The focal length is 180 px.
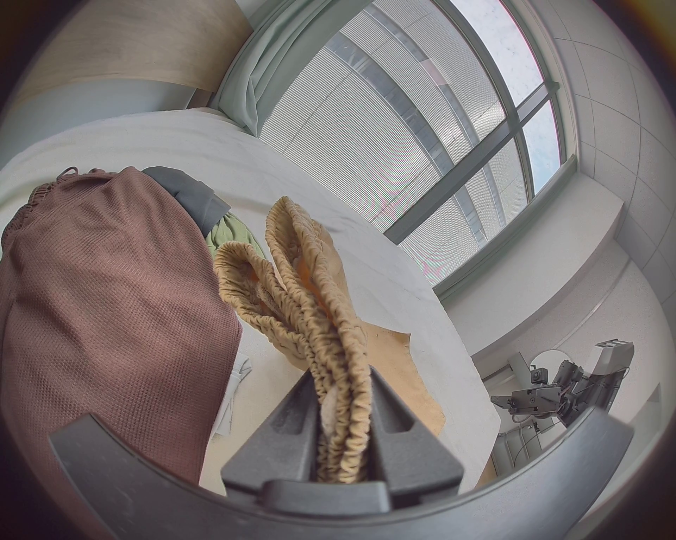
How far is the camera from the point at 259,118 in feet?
2.403

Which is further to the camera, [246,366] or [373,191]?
[373,191]

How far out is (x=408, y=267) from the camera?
118.5 cm

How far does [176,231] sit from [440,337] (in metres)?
0.916

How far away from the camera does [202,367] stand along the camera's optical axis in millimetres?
124

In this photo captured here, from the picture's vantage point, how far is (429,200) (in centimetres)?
132.9

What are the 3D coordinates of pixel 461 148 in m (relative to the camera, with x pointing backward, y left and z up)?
(-1.113, -0.987, 0.976)

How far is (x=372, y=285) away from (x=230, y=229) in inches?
16.57

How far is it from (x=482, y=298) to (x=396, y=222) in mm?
1302

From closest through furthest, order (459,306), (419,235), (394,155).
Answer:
1. (394,155)
2. (419,235)
3. (459,306)

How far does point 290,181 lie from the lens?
2.193 ft

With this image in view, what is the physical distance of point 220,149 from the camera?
42.7cm

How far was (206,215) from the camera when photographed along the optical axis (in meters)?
0.202

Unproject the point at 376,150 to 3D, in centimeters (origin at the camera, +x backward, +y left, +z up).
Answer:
(-105.1, -25.3, 78.9)

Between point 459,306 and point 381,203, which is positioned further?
point 459,306

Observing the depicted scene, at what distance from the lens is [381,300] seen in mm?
528

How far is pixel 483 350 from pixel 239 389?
2.246 meters

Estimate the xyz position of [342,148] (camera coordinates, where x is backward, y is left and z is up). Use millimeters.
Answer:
(-1008, -28, 763)

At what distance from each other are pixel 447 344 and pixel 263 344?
83.3cm

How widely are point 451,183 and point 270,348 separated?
1608 millimetres

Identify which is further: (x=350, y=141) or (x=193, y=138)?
(x=350, y=141)

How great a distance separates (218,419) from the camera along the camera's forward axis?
4.52 inches

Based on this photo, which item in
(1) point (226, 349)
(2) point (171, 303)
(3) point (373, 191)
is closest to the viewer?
(2) point (171, 303)
